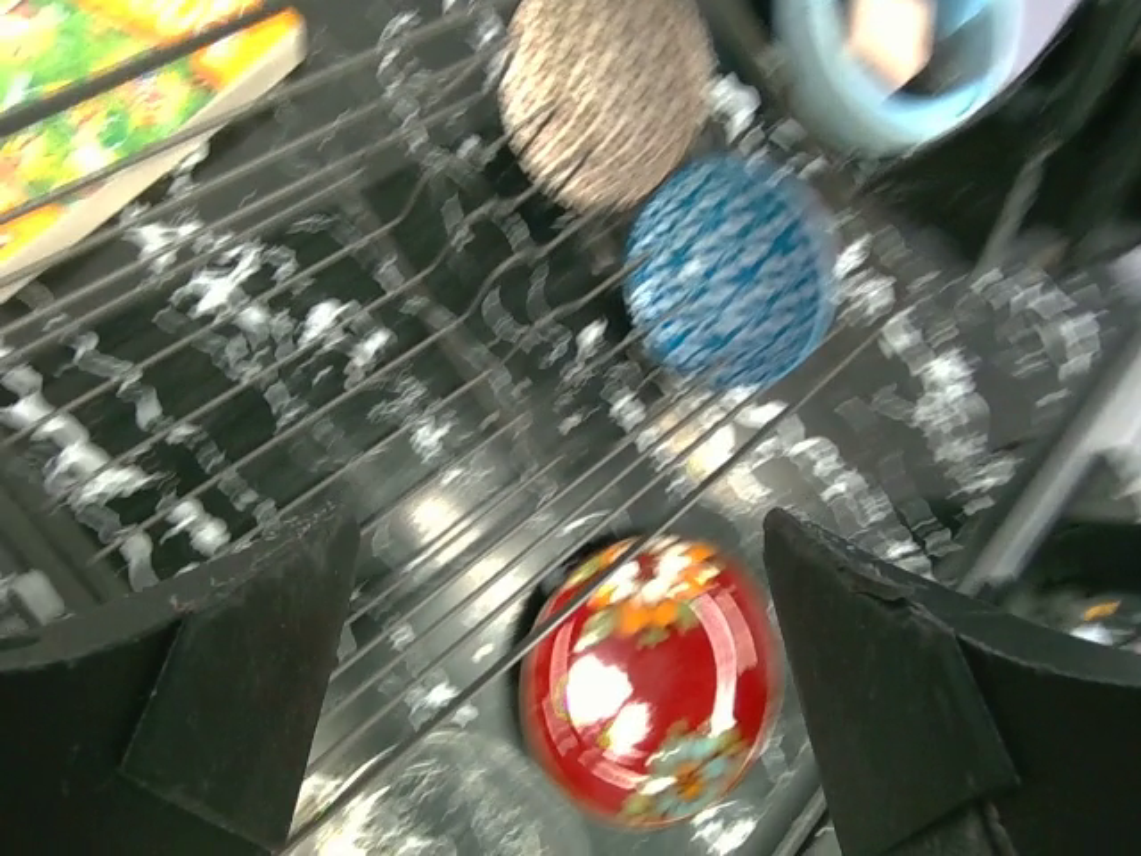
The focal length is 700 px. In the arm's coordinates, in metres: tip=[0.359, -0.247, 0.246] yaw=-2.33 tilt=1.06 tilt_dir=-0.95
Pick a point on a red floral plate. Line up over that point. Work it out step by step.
Red floral plate: pixel (648, 696)
Going straight down, the gripper lands at: (422, 538)
Error right in the image ≈ 0.131 m
Error up in the image ≈ -0.087 m
Image right, in the arm's axes = (cos(yaw), sin(yaw)) = (cos(-2.33), sin(-2.33)) = (-0.688, -0.725)
Image up, in the arm's axes = (-sin(yaw), cos(yaw)) = (0.725, -0.688)
Move = error right * image right + error up * image up = 0.131 * (-0.688, -0.725) + (-0.087) * (0.725, -0.688) = (-0.153, -0.035) m
Goal = tip + move = (0.359, -0.247) + (-0.153, -0.035) = (0.206, -0.282) m
Length of the move = sqrt((-0.153)^2 + (-0.035)^2) = 0.157 m
Lined up before the move (within 0.02 m)? 0.157 >= 0.02, so no
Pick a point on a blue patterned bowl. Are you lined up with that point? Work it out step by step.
Blue patterned bowl: pixel (731, 248)
Going straight down, the gripper lands at: (422, 538)
Error right in the image ≈ 0.138 m
Error up in the image ≈ 0.147 m
Image right, in the arm's axes = (cos(yaw), sin(yaw)) = (cos(-2.33), sin(-2.33)) = (-0.688, -0.725)
Image up, in the arm's axes = (-sin(yaw), cos(yaw)) = (0.725, -0.688)
Move = error right * image right + error up * image up = 0.138 * (-0.688, -0.725) + 0.147 * (0.725, -0.688) = (0.012, -0.201) m
Goal = tip + move = (0.359, -0.247) + (0.012, -0.201) = (0.371, -0.448) m
Length of the move = sqrt(0.012^2 + (-0.201)^2) = 0.201 m
Lined up (within 0.02 m)? 0.201 >= 0.02, so no
